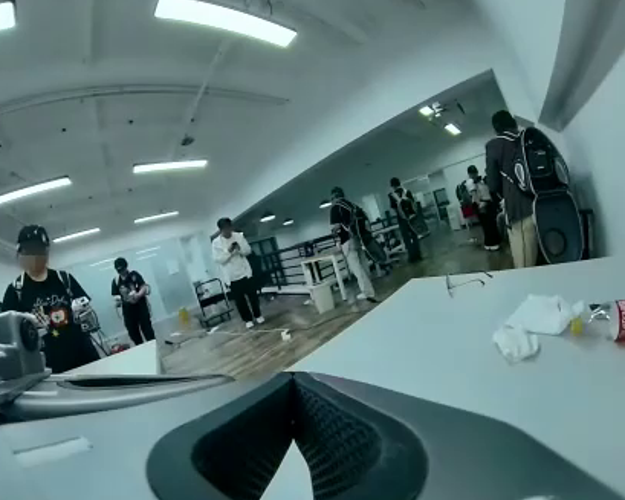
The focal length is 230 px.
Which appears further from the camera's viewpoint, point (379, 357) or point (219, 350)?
point (219, 350)

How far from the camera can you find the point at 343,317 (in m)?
2.640

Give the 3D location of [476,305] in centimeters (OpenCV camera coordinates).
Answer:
(41.9, 13.8, 52.0)

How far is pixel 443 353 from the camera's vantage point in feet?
1.277

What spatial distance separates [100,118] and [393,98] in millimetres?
3827

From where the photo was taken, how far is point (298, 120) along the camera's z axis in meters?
3.345

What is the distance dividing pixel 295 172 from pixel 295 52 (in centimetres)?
175.1

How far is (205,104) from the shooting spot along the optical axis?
291.2 centimetres

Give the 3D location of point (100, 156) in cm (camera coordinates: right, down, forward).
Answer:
(-363.5, -164.9, 291.1)

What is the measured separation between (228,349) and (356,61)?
3964 mm

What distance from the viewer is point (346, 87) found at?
2674 millimetres

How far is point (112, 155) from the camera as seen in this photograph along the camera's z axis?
3053mm

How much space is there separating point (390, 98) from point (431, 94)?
1.579 feet

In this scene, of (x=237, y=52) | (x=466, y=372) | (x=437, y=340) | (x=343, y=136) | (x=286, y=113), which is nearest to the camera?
(x=466, y=372)

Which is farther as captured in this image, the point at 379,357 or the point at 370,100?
the point at 370,100

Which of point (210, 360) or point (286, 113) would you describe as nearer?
point (210, 360)

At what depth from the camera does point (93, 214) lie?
4319mm

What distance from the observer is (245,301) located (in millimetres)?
3268

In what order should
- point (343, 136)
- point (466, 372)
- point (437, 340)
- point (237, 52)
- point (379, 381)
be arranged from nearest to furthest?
point (466, 372)
point (379, 381)
point (437, 340)
point (237, 52)
point (343, 136)

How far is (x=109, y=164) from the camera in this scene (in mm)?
3234

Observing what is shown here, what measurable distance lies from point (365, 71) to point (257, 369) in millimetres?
3555

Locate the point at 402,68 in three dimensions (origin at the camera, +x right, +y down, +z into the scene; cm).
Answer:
(103.8, -203.1, 213.8)

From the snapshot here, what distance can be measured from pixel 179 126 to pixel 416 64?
3532 millimetres
